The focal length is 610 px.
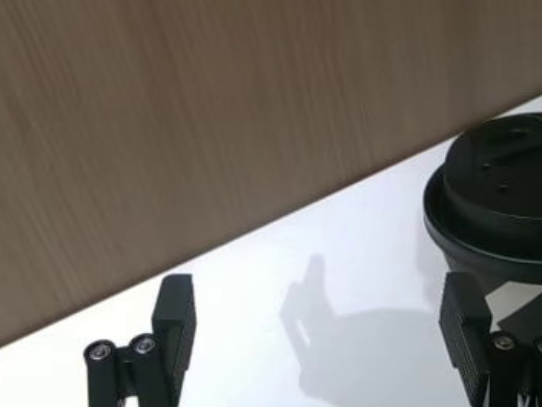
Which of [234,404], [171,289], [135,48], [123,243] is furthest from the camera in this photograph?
[123,243]

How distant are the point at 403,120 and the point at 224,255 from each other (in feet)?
0.540

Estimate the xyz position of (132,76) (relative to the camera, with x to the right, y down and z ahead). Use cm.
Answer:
(-7.9, -7.3, 34.5)

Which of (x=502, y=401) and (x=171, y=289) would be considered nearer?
(x=502, y=401)

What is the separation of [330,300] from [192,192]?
0.115 meters

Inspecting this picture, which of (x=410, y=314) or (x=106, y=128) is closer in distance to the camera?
(x=410, y=314)

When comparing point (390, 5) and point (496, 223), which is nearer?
point (496, 223)

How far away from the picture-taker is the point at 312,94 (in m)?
0.401

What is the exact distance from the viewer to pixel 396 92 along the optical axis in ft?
1.410

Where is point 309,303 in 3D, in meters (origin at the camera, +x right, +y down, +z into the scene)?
(0.022, 0.056, 0.348)

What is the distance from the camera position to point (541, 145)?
0.232 m

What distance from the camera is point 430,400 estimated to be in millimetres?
278

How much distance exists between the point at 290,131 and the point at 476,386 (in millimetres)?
278

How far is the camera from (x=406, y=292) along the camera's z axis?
1.103 feet

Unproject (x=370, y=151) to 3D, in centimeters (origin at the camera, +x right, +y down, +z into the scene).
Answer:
(7.4, -3.9, 44.2)

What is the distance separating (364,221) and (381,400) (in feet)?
0.457

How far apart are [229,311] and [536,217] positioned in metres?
0.202

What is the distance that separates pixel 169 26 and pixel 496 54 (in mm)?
258

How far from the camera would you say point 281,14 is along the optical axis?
36.7 cm

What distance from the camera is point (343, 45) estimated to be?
39.4 cm

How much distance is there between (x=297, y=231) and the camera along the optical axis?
408mm

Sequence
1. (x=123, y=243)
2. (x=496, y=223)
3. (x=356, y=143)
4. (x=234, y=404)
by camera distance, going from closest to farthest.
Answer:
(x=496, y=223) < (x=234, y=404) < (x=123, y=243) < (x=356, y=143)

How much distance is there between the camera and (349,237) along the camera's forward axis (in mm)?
389
